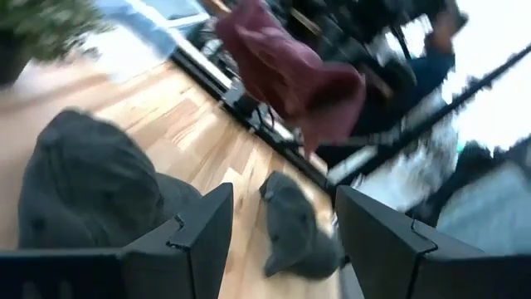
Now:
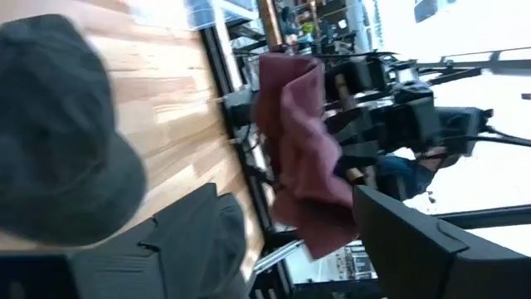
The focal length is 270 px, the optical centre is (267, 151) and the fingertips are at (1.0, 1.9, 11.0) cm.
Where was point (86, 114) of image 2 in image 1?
[127, 166]
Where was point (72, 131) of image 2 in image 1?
[126, 184]
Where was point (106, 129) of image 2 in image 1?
[148, 170]
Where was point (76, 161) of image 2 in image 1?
[142, 205]
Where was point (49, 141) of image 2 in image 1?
[115, 200]
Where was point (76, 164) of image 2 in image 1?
[144, 208]
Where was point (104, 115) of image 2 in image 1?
[140, 161]
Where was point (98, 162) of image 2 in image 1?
[158, 198]
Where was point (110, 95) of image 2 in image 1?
[135, 146]
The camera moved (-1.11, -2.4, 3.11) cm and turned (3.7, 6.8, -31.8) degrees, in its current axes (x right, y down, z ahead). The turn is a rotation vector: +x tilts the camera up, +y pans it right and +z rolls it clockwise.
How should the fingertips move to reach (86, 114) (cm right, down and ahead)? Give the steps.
Match in image 1: (127, 166)
Lens distortion: small
Corrected for the turn = (127, 166) rotated by (-3.7, -6.8, 31.8) degrees = (95, 94)
Shift in y = 94 − 114 = -20 px
Pixels from centre = 94 − 151 = -57 px
Depth = (focal length × move down − pixels from centre × move ahead) ÷ shift = (270 × (-2.4) − (-57) × 3.11) ÷ (-20) = (-648 − (-177.27)) ÷ (-20) = -470.73 ÷ (-20) = 23.5 cm
Right of the camera ≈ -15.9 cm
Down from the camera ≈ -3.3 cm
Offset = (right, down, depth) − fingertips = (-15.9, -3.3, 23.5) − (1.0, 1.9, 11.0) = (-16.9, -5.2, 12.5) cm
Is that point where the fingertips would close? no
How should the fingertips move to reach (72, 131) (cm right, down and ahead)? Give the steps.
Match in image 1: (126, 184)
Lens distortion: small
Corrected for the turn = (126, 184) rotated by (-3.7, -6.8, 31.8) degrees = (83, 109)
Shift in y = 109 − 131 = -22 px
Pixels from centre = 109 − 151 = -42 px
Depth = (focal length × move down − pixels from centre × move ahead) ÷ shift = (270 × (-2.4) − (-42) × 3.11) ÷ (-22) = (-648 − (-130.62)) ÷ (-22) = -517.38 ÷ (-22) = 23.5 cm
Right of the camera ≈ -17.2 cm
Down from the camera ≈ -1.8 cm
Offset = (right, down, depth) − fingertips = (-17.2, -1.8, 23.5) − (1.0, 1.9, 11.0) = (-18.2, -3.7, 12.5) cm
Is that point where the fingertips would close? no
